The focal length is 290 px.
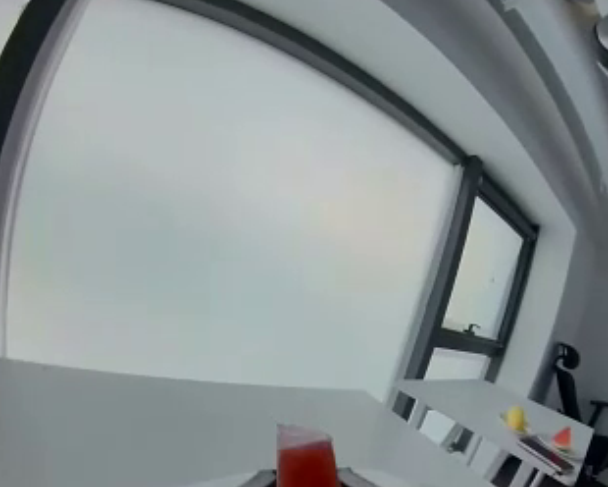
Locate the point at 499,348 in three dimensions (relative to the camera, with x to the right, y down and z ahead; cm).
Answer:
(132.6, 64.1, 168.9)

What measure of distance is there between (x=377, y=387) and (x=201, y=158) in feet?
3.995

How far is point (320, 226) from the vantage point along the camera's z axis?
3.499ft

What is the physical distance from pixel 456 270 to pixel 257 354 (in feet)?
3.227

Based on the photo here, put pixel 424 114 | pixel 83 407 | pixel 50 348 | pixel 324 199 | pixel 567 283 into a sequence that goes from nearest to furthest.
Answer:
pixel 83 407 → pixel 50 348 → pixel 324 199 → pixel 424 114 → pixel 567 283

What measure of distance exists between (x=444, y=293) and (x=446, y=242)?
243mm

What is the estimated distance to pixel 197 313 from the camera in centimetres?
86.8

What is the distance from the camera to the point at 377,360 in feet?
4.136

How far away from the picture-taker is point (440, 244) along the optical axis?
136.0cm

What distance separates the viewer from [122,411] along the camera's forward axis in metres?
0.346

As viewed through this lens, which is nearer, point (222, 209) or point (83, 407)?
point (83, 407)

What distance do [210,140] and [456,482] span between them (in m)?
1.013

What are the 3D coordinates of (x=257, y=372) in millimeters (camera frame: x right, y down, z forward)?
(-168, 452, 976)

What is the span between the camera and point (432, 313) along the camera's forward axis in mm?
1292

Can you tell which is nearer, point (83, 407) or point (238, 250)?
point (83, 407)

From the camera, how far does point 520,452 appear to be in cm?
50.0

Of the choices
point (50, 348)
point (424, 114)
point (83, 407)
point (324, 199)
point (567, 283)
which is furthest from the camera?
point (567, 283)

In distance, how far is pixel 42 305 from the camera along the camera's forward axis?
2.132 feet

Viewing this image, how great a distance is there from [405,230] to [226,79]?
0.886 m

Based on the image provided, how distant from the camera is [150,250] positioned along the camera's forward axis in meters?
0.798

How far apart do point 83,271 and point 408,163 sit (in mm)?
1244

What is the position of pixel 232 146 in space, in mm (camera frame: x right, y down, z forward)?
(-213, -299, 905)
